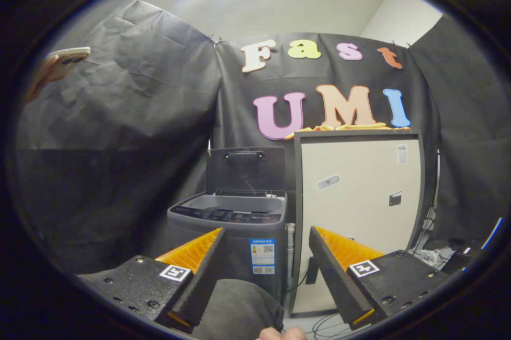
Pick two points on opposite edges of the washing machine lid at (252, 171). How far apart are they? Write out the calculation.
Actual size ~ 34.9 cm
Opposite edges: (206, 171), (284, 171)
Apparent size = 284 - 206 = 78 px
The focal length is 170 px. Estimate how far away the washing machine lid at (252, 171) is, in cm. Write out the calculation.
Depth = focal length * actual size / apparent size = 170 * 34.9 / 78 = 76.1 cm
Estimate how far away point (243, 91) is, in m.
1.003
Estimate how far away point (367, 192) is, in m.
0.368
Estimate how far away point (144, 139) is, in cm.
53.4
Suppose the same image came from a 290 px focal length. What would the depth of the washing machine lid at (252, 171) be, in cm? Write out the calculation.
Depth = focal length * actual size / apparent size = 290 * 34.9 / 78 = 129.8 cm
